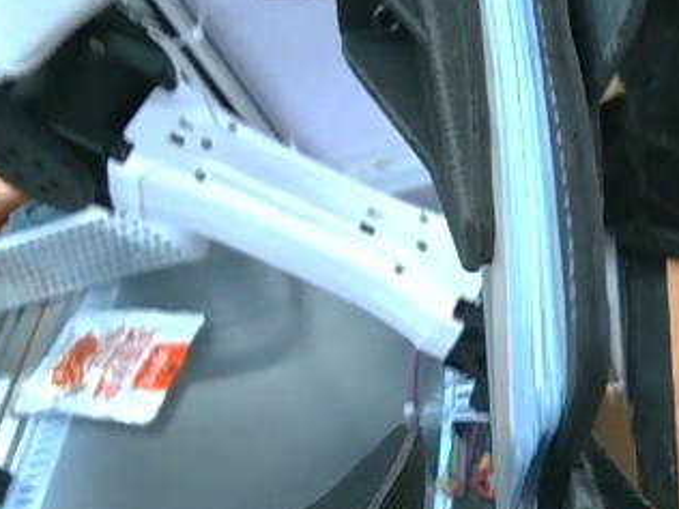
[request] Estimate the true distance between the point at (48, 361) and the point at (267, 149). A rough figure will do.
[reply] 45 cm.
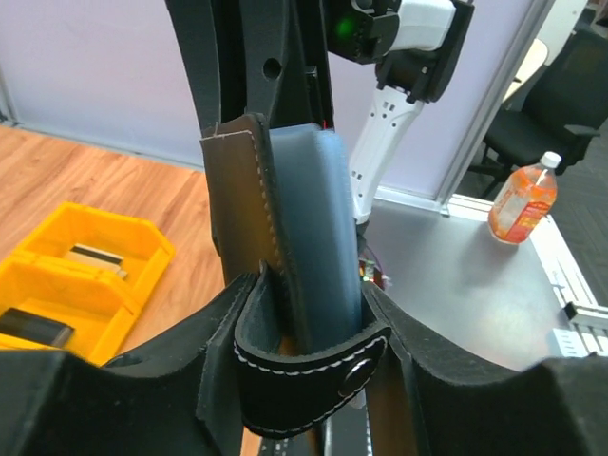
[request] Estimate the true distance between the point at (272, 339) and the point at (161, 322). A rough figure will do.
[reply] 53 cm.
